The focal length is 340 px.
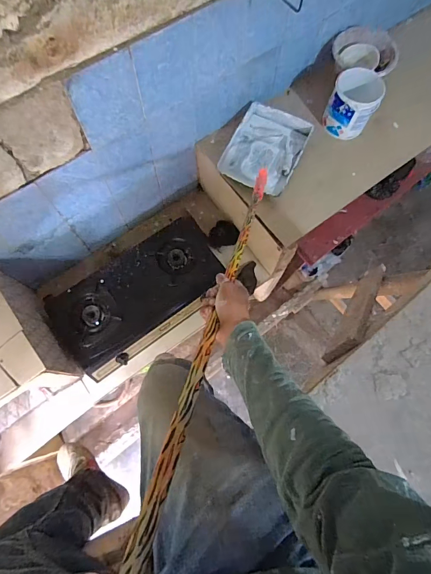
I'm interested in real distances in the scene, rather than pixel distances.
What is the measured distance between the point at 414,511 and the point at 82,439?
188.4 centimetres

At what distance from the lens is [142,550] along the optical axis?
0.296 metres

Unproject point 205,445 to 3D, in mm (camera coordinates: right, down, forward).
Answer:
(-14, 222, 469)

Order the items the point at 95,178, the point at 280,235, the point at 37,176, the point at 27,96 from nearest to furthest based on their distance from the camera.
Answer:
the point at 27,96, the point at 37,176, the point at 95,178, the point at 280,235

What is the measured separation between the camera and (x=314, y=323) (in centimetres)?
204.1

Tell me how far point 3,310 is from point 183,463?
882 mm

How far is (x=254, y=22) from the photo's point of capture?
40.56 inches

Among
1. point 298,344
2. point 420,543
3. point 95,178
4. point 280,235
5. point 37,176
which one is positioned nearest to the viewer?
point 420,543

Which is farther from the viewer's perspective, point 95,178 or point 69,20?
point 95,178

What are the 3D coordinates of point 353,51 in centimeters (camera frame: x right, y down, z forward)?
(54.5, -92.9, 132.2)

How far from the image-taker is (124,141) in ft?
3.618

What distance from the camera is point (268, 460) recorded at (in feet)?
1.334

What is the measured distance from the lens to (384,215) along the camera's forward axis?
223.5cm

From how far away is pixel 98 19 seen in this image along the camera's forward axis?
30.66 inches

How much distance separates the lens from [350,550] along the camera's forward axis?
272 mm

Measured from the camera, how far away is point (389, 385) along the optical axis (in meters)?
0.566

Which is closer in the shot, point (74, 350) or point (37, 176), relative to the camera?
point (37, 176)

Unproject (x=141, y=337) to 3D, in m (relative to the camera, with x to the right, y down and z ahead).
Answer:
(-0.301, 0.206, 1.371)

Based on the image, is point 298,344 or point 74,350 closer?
point 74,350

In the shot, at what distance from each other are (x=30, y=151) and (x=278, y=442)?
976 mm

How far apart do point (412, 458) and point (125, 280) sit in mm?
1140

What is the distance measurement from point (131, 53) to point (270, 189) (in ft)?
2.090

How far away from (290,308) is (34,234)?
3.635ft
